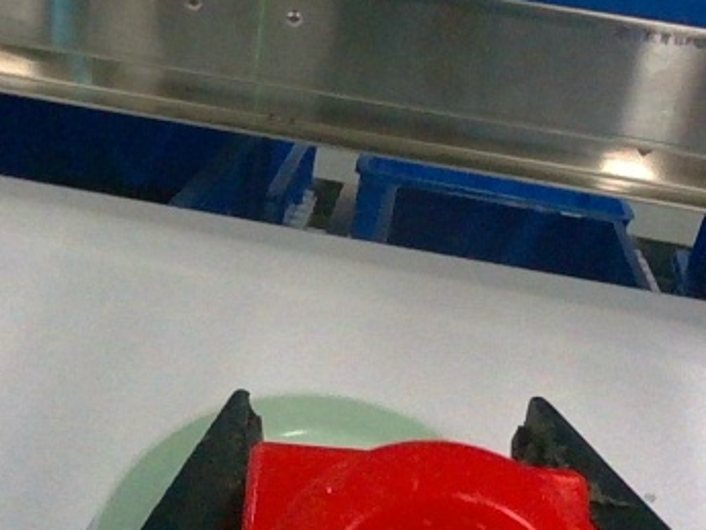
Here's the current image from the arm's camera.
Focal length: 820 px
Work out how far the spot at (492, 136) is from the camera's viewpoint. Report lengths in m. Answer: 0.452
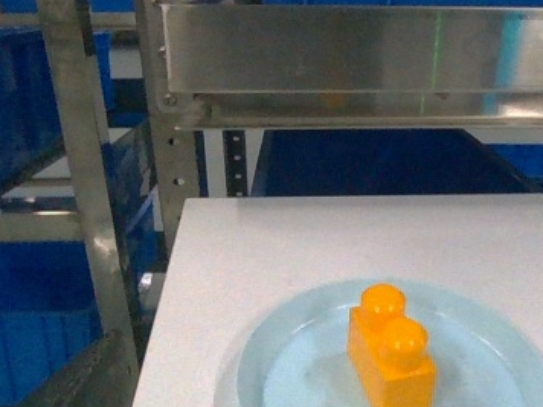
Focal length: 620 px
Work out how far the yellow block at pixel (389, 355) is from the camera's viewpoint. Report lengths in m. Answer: 0.321
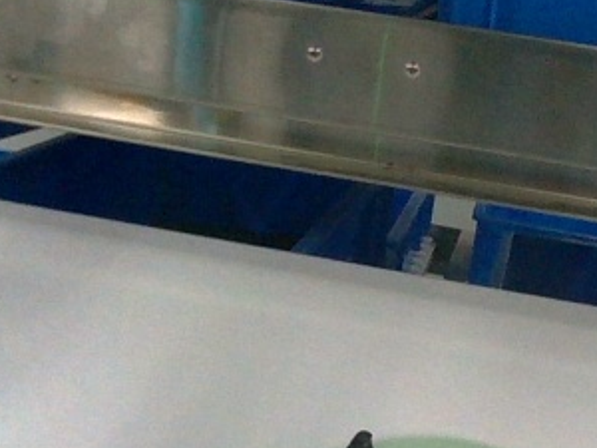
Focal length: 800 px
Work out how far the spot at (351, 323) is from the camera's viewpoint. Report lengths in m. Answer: 0.493
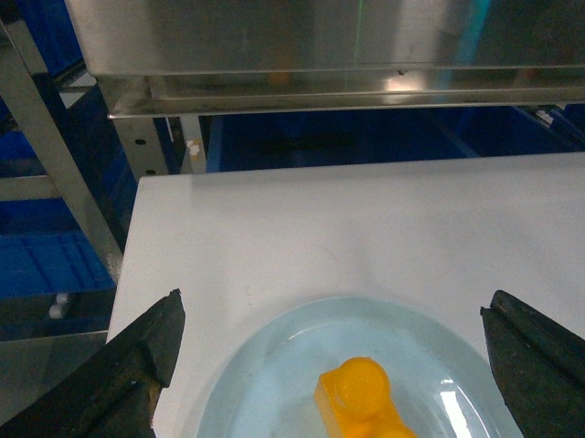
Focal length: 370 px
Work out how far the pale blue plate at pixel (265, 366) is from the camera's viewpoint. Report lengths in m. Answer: 0.226
